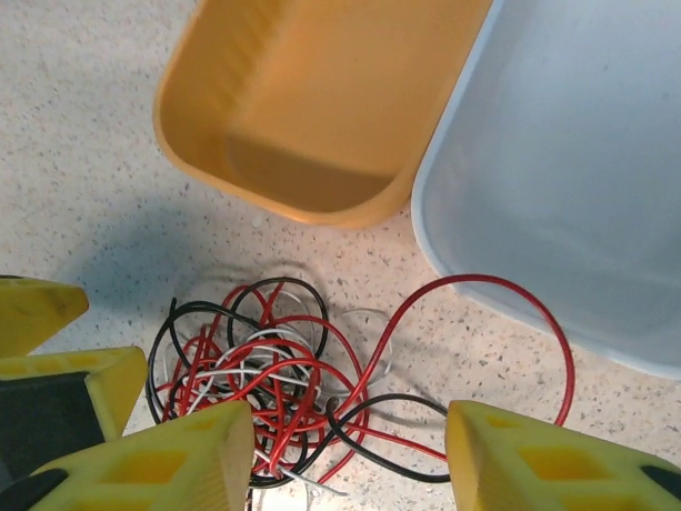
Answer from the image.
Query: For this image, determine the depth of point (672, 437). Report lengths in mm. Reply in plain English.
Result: The camera is 217 mm from point (672, 437).
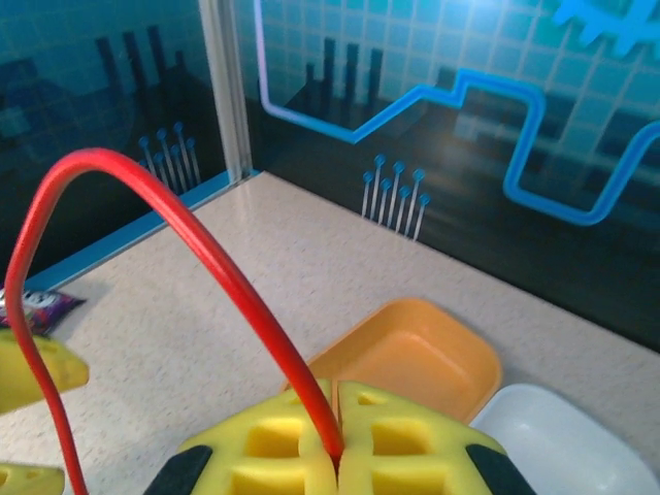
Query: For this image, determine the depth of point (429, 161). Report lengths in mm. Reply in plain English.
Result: The camera is 623 mm from point (429, 161).
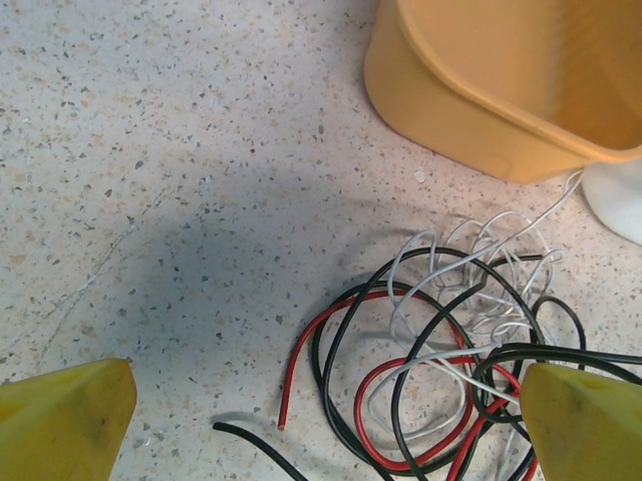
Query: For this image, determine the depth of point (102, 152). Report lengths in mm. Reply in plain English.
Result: The camera is 176 mm from point (102, 152).
